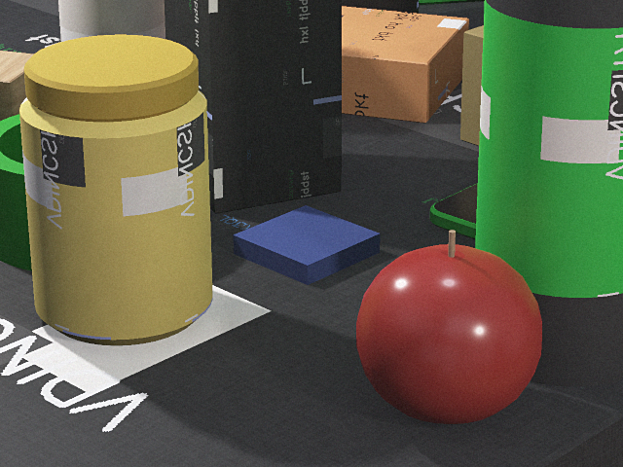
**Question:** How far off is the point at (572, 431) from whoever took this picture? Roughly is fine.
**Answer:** It's roughly 662 mm from the lens.

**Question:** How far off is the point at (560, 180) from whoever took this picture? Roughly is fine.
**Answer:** It's roughly 658 mm from the lens.

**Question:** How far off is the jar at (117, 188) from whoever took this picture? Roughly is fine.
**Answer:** It's roughly 692 mm from the lens.

